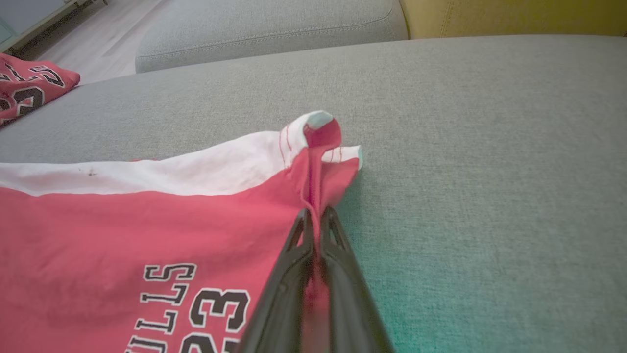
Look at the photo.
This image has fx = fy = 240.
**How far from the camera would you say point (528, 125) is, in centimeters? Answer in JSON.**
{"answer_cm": 16.6}

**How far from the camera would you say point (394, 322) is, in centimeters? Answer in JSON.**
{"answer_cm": 11.3}

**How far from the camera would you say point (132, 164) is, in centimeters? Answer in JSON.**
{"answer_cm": 16.5}

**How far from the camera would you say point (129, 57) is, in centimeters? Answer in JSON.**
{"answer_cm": 131.2}

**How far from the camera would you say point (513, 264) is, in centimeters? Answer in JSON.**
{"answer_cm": 11.9}

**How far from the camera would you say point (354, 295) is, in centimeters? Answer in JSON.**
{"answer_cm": 6.2}

